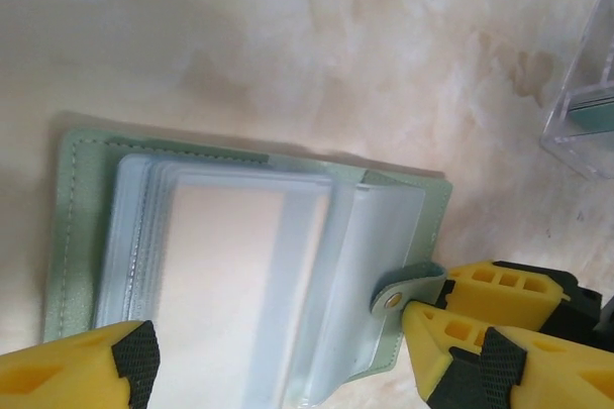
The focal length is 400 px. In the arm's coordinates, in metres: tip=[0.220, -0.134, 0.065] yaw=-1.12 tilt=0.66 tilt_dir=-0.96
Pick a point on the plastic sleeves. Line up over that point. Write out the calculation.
Plastic sleeves: at (222, 257)
Going straight down, the gripper lands at: (234, 265)
Offset right in the picture: about -0.005 m
Offset up in the picture: about 0.004 m
Picture right, in the arm's axes = (cos(yaw), sin(yaw)) = (cos(-1.12), sin(-1.12)) = (0.436, -0.900)
Picture up, in the arm's axes = (-sin(yaw), cos(yaw)) = (0.900, 0.436)
Move = offset right * picture right + offset up * picture up = -0.005 * (0.436, -0.900) + 0.004 * (0.900, 0.436) = (0.001, 0.006) m
New position = tip + move = (0.220, -0.134) + (0.001, 0.006) = (0.221, -0.128) m
Length of the move = sqrt(0.001^2 + 0.006^2) = 0.006 m
Already lined up (within 0.02 m)? 0.006 < 0.02, so yes
